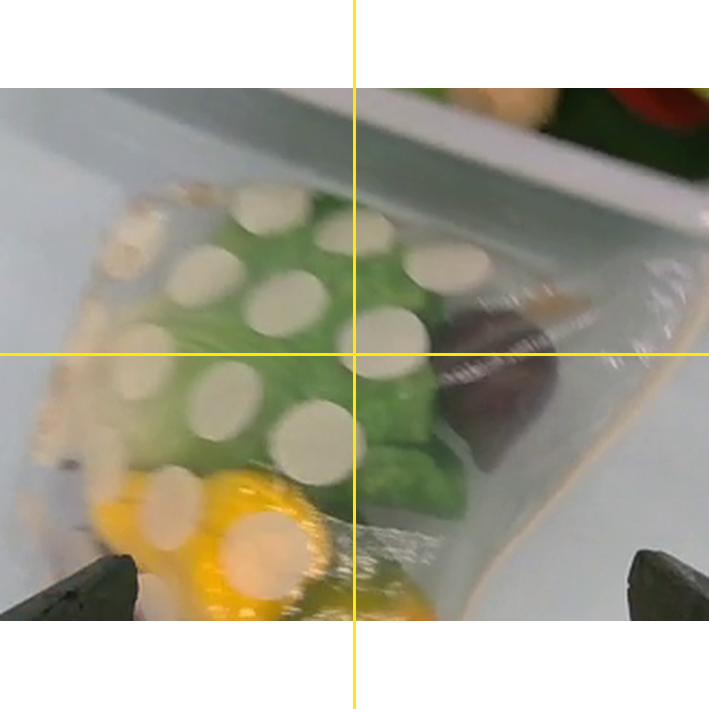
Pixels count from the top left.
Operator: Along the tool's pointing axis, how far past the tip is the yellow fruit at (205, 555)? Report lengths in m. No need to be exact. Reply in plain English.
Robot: Close to 0.07 m.
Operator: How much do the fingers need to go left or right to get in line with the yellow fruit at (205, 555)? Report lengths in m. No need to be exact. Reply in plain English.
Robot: 0.06 m to the left or so.
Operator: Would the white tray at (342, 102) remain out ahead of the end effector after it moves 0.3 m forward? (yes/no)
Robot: no
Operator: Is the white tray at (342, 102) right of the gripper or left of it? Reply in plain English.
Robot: The white tray at (342, 102)? left.
